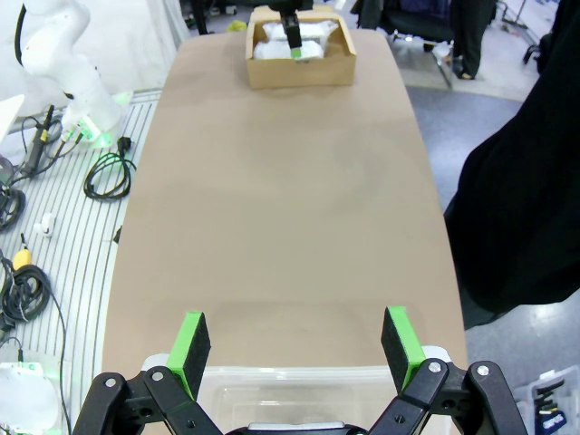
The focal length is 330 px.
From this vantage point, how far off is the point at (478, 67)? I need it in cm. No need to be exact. 205 cm from the camera.
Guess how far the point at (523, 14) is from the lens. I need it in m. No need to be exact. 2.78 m from the camera.
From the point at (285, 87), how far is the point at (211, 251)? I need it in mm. It comes to 425 mm.
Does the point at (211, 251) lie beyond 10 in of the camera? Yes.
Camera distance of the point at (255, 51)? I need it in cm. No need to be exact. Close to 67 cm.
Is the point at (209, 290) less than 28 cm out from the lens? No.
